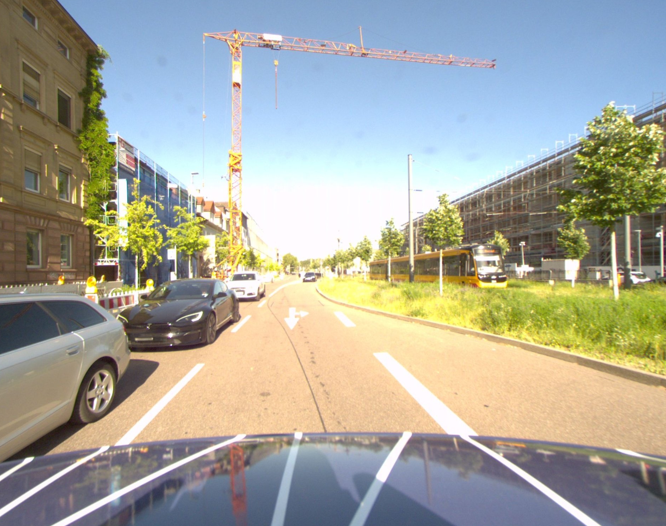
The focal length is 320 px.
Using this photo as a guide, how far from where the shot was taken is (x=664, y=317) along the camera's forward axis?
7369 mm

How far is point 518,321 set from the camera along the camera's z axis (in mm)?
7403

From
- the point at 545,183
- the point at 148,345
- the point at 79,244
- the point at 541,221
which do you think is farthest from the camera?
the point at 541,221

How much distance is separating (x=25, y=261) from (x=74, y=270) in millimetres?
3215

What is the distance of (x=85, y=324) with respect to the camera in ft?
11.1

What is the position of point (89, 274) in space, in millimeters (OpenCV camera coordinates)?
(-14348, 702, 17444)

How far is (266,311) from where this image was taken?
13207 millimetres

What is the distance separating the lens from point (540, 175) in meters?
61.3

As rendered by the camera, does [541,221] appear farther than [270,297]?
Yes

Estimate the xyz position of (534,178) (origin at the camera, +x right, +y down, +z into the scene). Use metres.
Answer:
(36.87, -15.47, 64.85)

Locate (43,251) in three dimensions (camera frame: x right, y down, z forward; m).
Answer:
(-14.05, -0.54, 14.14)

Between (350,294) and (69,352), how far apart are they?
43.2ft

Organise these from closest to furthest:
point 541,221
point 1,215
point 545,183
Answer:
1. point 1,215
2. point 545,183
3. point 541,221

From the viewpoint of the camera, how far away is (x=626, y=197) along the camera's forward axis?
8.32 metres

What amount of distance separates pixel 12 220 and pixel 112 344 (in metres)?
14.3

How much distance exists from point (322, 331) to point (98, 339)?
19.3ft

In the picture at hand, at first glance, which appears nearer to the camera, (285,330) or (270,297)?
(285,330)

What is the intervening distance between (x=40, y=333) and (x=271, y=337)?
17.9 feet

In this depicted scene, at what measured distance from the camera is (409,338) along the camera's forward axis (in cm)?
778

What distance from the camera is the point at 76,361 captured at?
2.95 m

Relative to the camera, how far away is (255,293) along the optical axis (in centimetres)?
1617

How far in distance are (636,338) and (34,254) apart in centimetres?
2132

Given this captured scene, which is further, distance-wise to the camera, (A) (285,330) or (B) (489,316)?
(A) (285,330)
